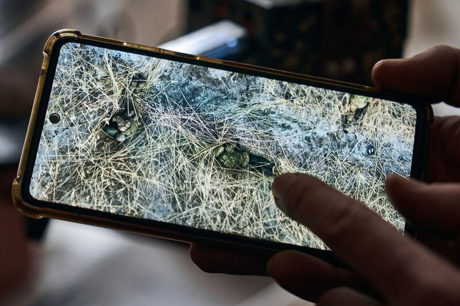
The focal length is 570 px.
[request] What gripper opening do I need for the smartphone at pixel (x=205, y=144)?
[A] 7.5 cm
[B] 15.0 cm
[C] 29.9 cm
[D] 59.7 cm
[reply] A
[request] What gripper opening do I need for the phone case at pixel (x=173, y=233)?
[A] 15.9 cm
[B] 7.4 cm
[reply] B
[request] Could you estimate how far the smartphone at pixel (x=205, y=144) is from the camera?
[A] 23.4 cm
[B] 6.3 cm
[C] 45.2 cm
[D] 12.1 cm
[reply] A
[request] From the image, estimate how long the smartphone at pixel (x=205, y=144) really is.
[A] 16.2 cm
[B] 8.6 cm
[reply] A
